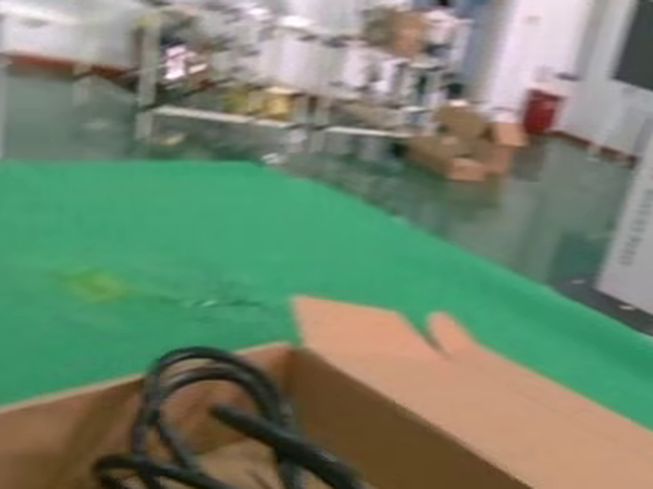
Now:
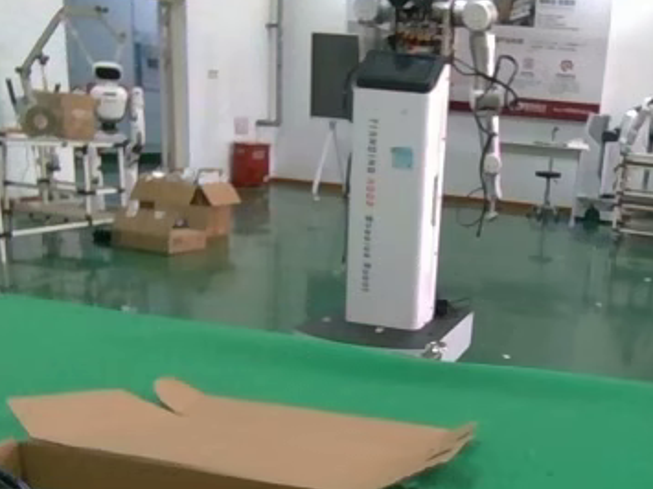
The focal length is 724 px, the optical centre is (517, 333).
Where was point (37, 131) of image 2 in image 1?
[372, 42]
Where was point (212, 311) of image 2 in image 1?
[470, 243]
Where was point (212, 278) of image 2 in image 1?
[478, 211]
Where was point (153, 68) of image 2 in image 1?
[481, 5]
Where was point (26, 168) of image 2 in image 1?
[355, 73]
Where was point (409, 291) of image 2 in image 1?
out of view
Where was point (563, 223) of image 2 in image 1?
out of view
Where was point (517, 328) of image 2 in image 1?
out of view
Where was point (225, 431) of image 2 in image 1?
[491, 396]
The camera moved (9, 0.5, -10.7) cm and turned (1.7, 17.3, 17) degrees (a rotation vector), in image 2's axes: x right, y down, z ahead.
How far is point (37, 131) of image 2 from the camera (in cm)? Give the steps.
In image 1: (372, 42)
Lens distortion: too large to triangulate
Depth by eye ≈ 448.4 cm
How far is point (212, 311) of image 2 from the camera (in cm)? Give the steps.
In image 1: (470, 243)
Lens distortion: small
Without the rotation = (470, 243) rotated by (-1.7, -17.3, -17) degrees = (219, 312)
Shift in x = 219 - 212 = 7 px, too small to triangulate
Depth by eye ≈ 362.6 cm
